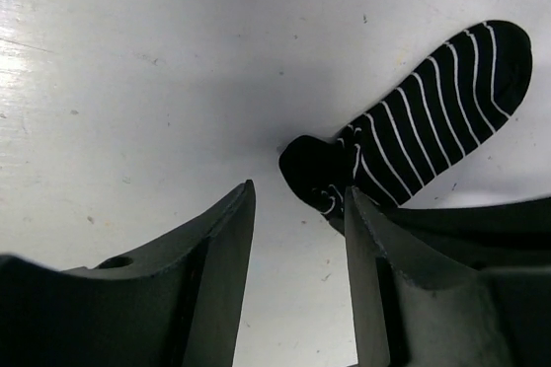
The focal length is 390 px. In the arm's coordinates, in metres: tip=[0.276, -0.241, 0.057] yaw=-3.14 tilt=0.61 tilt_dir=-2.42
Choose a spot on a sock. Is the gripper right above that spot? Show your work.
Sock: pixel (466, 90)
Where the gripper would land: (256, 141)
Gap right in the image: about 0.126 m
Gap up in the image: about 0.010 m
Image right, in the arm's axes = (cos(yaw), sin(yaw)) = (cos(-3.14), sin(-3.14)) = (-1.000, -0.002)
Image up, in the arm's axes = (-sin(yaw), cos(yaw)) = (0.002, -1.000)
Move = gap right * image right + gap up * image up = 0.126 * (-1.000, -0.002) + 0.010 * (0.002, -1.000) = (-0.126, -0.010) m
Goal = tip + move = (0.276, -0.241) + (-0.126, -0.010) = (0.150, -0.251) m
Length of the move = sqrt((-0.126)^2 + (-0.010)^2) = 0.126 m
Lined up (within 0.02 m)? 0.126 >= 0.02, so no
